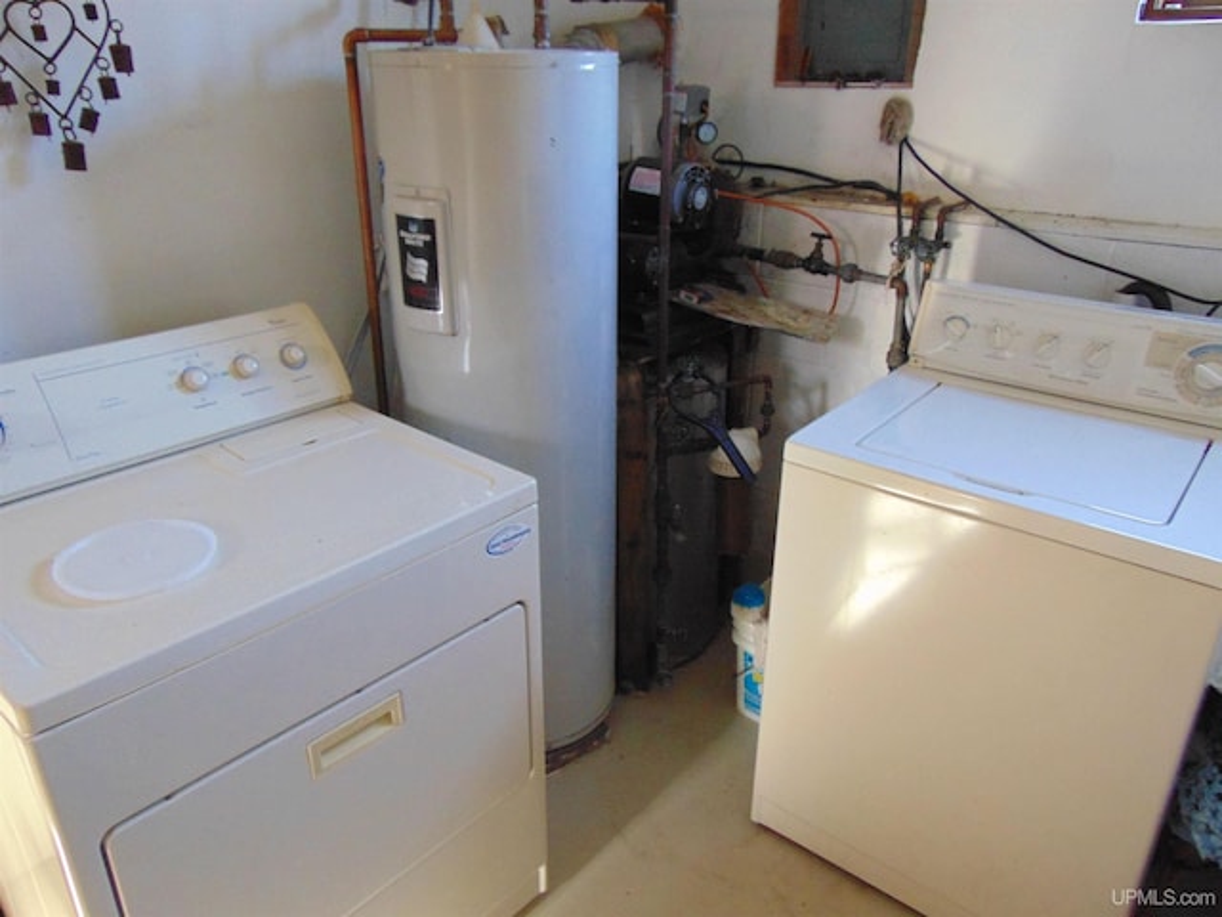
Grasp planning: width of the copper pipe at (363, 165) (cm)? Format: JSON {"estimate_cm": 2.1}
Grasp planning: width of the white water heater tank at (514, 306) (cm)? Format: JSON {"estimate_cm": 37.8}
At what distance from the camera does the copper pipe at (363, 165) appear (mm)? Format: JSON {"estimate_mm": 2268}
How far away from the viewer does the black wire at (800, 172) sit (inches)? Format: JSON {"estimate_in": 105.1}
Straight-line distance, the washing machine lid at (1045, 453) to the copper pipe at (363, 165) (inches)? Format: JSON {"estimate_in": 51.1}
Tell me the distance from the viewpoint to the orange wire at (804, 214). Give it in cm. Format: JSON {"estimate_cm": 265.3}
